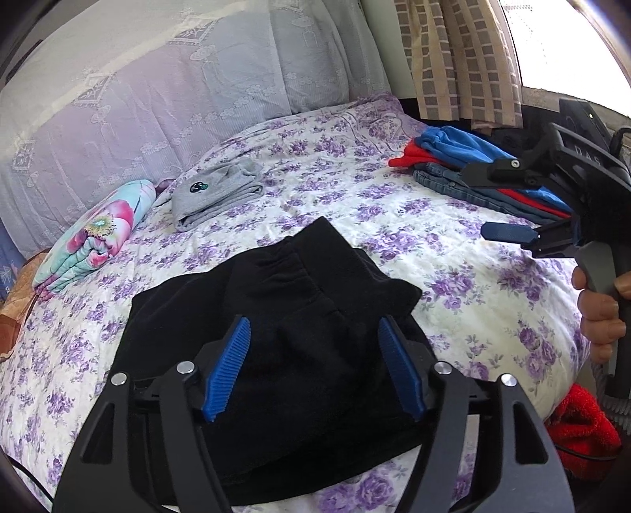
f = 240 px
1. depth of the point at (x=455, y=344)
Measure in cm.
15.1 centimeters
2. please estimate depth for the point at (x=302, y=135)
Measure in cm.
71.0 centimeters
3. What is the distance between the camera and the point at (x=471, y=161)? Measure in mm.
303 millimeters
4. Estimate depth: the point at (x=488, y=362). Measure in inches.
5.0 inches
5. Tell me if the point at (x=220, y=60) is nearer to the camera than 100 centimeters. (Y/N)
Y
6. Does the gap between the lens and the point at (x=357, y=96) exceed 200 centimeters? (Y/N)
N
